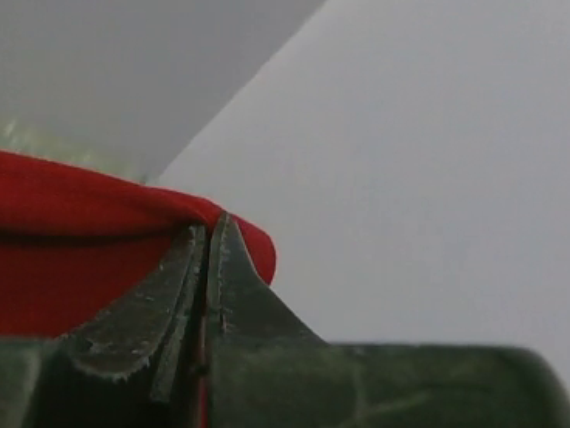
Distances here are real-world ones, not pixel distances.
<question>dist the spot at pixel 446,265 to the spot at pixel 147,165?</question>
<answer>Around 0.473 meters.</answer>
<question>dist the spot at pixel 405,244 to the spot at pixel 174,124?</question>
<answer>Around 0.384 meters.</answer>
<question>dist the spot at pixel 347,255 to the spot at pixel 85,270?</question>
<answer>Around 0.342 meters.</answer>
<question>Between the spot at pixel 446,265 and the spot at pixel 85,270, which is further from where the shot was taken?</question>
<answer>My answer is the spot at pixel 446,265.</answer>
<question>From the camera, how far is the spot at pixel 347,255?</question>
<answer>The camera is 0.475 meters from the spot at pixel 347,255.</answer>
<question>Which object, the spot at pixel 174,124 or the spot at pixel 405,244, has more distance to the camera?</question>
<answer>The spot at pixel 174,124, it's more distant.</answer>
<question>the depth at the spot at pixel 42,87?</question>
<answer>I'd estimate 0.646 meters.</answer>
